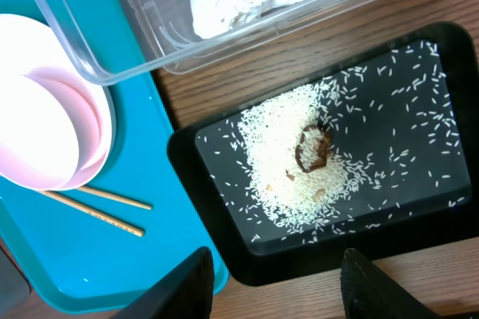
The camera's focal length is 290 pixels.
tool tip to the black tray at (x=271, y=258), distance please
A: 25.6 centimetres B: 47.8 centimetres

A

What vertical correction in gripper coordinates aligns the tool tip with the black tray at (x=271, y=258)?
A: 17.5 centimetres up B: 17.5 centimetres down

B

